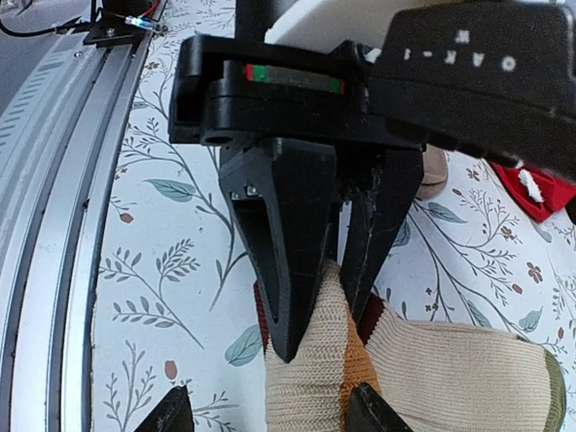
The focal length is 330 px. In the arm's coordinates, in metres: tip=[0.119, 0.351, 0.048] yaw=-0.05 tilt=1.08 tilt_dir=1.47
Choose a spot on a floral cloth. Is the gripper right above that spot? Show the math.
Floral cloth: at (469, 262)
Spot straight below the gripper: (265, 406)
Error right in the picture ≈ 0.129 m
Error up in the picture ≈ 0.077 m
Picture right, in the arm's axes = (cos(yaw), sin(yaw)) = (cos(-0.05), sin(-0.05)) = (0.999, -0.050)
Picture up, in the arm's axes = (-sin(yaw), cos(yaw)) = (0.050, 0.999)
Move = error right · picture right + error up · picture up = 0.129 · (0.999, -0.050) + 0.077 · (0.050, 0.999) = (0.133, 0.070) m
New position = tip + move = (0.119, 0.351) + (0.133, 0.070) = (0.252, 0.421) m
Length of the move = √(0.133² + 0.070²) = 0.150 m
Lined up (within 0.02 m)? 0.150 ≥ 0.02, so no
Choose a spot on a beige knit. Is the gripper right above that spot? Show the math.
Beige knit: at (469, 386)
Spot straight below the gripper: (265, 406)
Error right in the picture ≈ 0.098 m
Error up in the picture ≈ 0.001 m
Picture right, in the arm's axes = (cos(yaw), sin(yaw)) = (cos(-0.05), sin(-0.05)) = (0.999, -0.050)
Picture up, in the arm's axes = (-sin(yaw), cos(yaw)) = (0.050, 0.999)
Move = error right · picture right + error up · picture up = 0.098 · (0.999, -0.050) + 0.001 · (0.050, 0.999) = (0.098, -0.004) m
New position = tip + move = (0.119, 0.351) + (0.098, -0.004) = (0.217, 0.347) m
Length of the move = √(0.098² + (-0.004)²) = 0.098 m
Lined up (within 0.02 m)? 0.098 ≥ 0.02, so no
